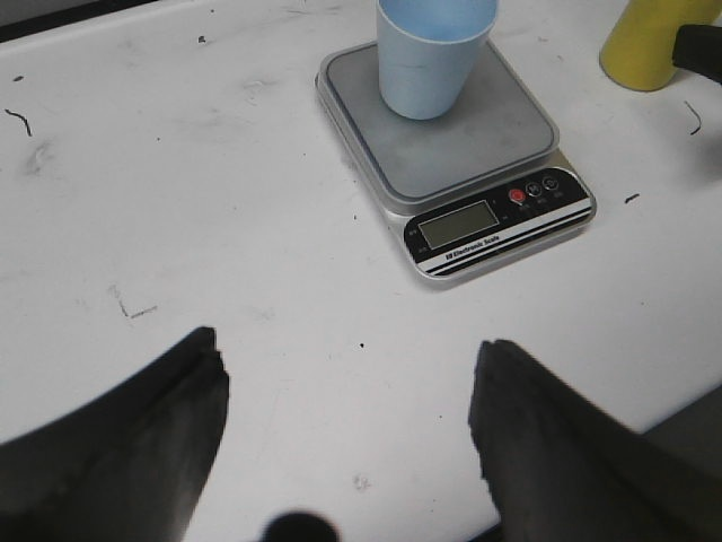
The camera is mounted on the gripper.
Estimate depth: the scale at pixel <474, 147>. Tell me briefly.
Close to 39.4 cm.
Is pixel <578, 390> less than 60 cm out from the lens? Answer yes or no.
Yes.
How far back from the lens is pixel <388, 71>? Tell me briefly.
36.8 cm from the camera.
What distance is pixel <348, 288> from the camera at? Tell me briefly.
37.7 cm, roughly.
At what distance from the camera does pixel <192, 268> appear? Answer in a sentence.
Its depth is about 37.7 cm.
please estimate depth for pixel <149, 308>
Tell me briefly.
About 36.2 cm.
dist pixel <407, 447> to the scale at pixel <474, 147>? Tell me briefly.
Straight line: 20.7 cm.
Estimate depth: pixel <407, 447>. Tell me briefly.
Depth: 33.1 cm.
